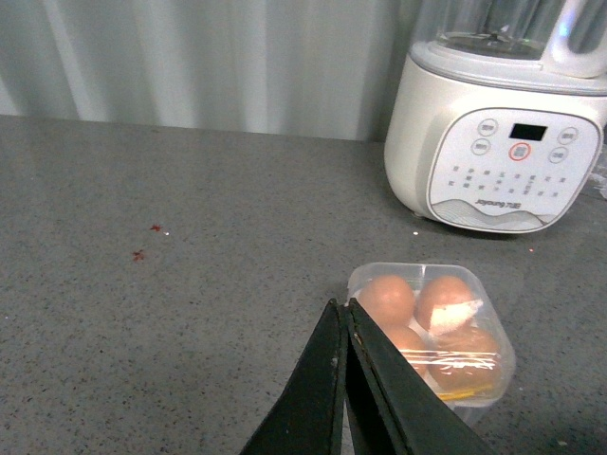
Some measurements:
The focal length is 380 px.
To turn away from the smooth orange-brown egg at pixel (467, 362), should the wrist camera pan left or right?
left
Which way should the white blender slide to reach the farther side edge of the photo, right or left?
left
